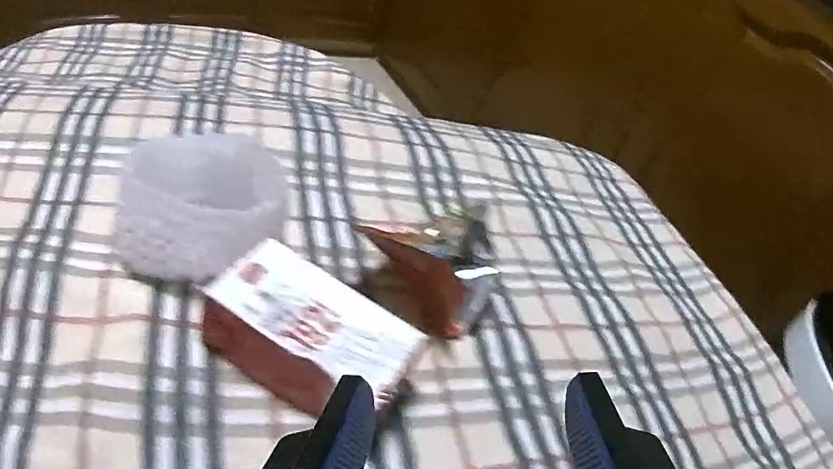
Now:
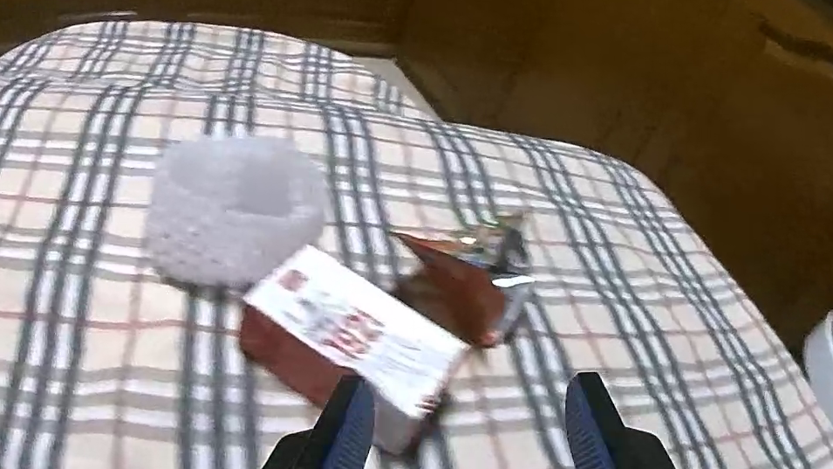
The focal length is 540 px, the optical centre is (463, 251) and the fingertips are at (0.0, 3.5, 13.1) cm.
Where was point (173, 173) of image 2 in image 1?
[139, 170]
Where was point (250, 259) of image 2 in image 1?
[214, 253]
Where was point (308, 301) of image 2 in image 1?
[267, 293]
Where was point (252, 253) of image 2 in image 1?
[216, 247]
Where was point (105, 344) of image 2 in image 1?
[74, 338]
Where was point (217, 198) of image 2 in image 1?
[182, 194]
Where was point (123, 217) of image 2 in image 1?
[93, 215]
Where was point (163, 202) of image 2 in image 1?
[130, 199]
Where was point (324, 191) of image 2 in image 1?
[289, 186]
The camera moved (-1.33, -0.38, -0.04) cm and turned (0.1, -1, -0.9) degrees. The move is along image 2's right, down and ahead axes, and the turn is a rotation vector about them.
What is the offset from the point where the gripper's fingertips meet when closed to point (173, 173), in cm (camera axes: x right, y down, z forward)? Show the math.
Match in image 1: (139, 170)
Lens distortion: too large to triangulate
Depth by eye ~ 20.8 cm
Right of the camera ~ -12.6 cm
Down from the camera ~ -3.4 cm
From the fingertips = (right, down, depth) - fingertips = (-12.6, -3.4, 20.8) - (0.0, 3.5, 13.1) = (-12.6, -6.9, 7.7) cm
Between the fingers? no
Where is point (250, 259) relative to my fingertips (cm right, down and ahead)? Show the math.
Match in image 1: (214, 253)
Lens distortion: too large to triangulate
Depth by eye ~ 21.5 cm
Right of the camera ~ -9.0 cm
Down from the camera ~ 0.4 cm
From the fingertips = (right, down, depth) - fingertips = (-9.0, 0.4, 21.5) - (0.0, 3.5, 13.1) = (-9.0, -3.1, 8.4) cm
Between the fingers? no
